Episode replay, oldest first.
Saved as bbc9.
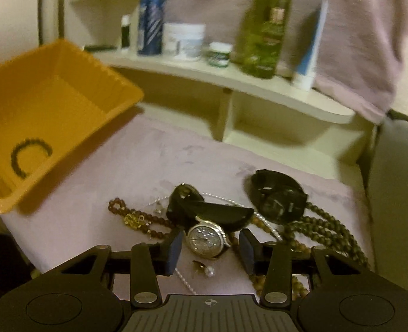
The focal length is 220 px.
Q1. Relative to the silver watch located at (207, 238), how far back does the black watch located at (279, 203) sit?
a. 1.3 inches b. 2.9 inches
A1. a

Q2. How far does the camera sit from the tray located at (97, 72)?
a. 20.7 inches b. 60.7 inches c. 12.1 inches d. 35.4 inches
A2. c

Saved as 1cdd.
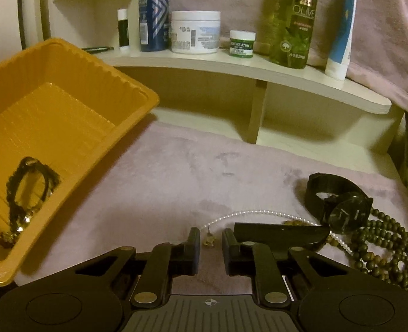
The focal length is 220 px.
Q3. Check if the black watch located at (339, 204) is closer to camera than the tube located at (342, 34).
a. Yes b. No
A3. a

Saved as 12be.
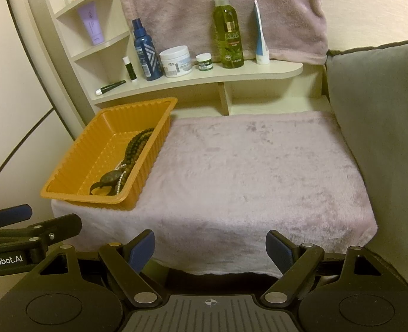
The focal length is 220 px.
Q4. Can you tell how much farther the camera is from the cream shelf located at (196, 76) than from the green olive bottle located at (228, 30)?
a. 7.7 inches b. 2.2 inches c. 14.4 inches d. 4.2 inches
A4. b

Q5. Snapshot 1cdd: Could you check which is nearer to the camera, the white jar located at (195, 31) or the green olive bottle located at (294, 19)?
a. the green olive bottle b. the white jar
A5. a

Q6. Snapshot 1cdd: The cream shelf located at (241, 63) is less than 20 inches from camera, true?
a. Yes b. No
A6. a

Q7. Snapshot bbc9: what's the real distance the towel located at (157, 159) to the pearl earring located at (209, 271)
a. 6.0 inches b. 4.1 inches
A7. a

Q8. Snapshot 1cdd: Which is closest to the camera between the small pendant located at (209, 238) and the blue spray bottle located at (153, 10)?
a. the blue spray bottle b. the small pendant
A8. b

